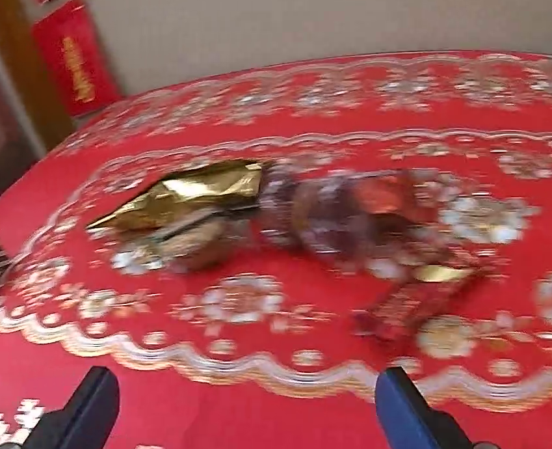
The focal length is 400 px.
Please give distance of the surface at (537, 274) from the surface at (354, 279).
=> Approx. 11.6 cm.
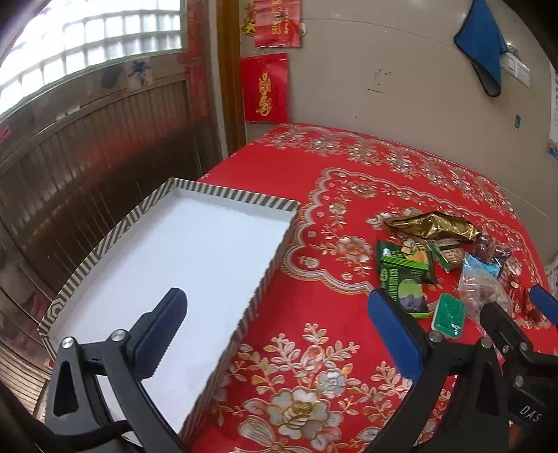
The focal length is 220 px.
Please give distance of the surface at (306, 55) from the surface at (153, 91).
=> Approx. 47.0 cm.
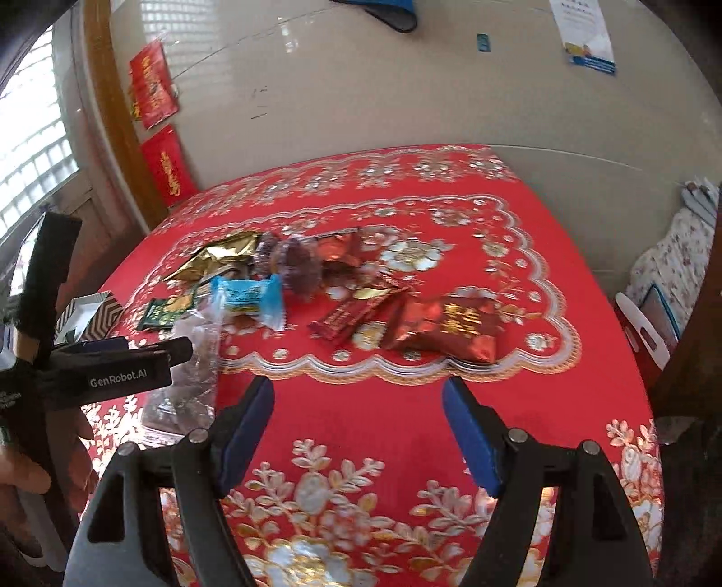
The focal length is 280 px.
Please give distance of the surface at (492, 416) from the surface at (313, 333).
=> Approx. 16.3 cm.
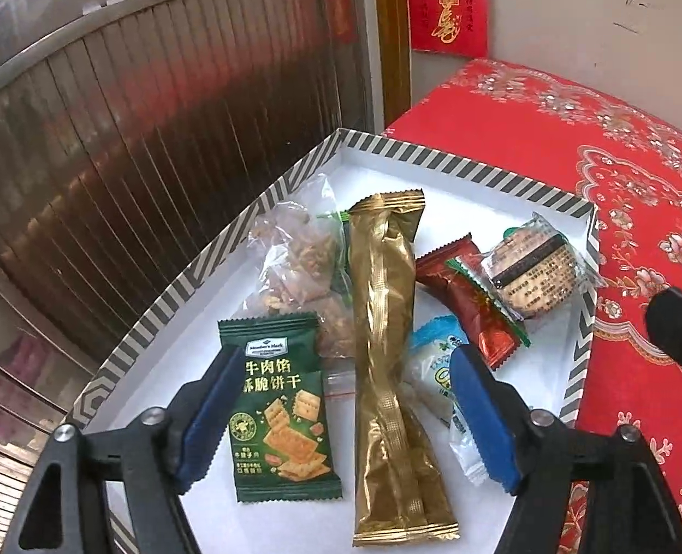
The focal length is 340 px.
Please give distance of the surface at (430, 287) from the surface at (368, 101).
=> Approx. 61.2 cm.
